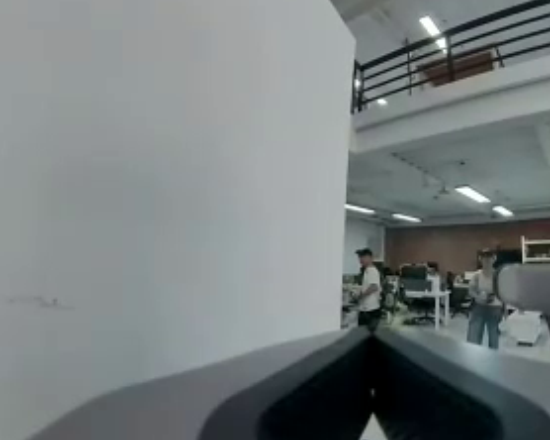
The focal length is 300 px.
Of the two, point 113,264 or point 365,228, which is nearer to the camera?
point 113,264

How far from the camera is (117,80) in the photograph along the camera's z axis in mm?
582

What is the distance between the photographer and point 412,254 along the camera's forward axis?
6.400 m

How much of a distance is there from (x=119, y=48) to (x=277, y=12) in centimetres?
50.2

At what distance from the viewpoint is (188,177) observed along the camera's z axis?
677 mm

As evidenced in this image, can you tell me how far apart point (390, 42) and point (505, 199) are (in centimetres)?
433.3

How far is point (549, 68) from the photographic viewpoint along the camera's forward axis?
1489 millimetres

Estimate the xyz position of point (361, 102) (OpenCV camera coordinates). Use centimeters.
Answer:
(103.7, -150.7, 351.2)

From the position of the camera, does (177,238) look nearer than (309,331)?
Yes

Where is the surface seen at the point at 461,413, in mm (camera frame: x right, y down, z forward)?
(54, 65, 75)

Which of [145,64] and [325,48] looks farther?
[325,48]

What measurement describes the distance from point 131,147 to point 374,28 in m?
6.630

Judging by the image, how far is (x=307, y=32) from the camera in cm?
90.2

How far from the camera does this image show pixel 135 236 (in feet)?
1.993

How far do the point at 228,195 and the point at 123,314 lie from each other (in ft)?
1.101

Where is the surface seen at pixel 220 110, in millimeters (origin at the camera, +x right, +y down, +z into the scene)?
(-140, -262, 723)

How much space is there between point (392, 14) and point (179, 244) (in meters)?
6.505

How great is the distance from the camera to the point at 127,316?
1.924 ft

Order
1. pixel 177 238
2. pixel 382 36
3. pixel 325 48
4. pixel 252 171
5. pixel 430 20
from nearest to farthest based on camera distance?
pixel 177 238 → pixel 252 171 → pixel 325 48 → pixel 430 20 → pixel 382 36

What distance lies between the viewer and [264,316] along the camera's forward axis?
0.770 meters

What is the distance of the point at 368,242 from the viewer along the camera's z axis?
19.975 feet

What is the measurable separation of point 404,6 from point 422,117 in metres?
4.032

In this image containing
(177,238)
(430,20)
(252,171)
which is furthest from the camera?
(430,20)
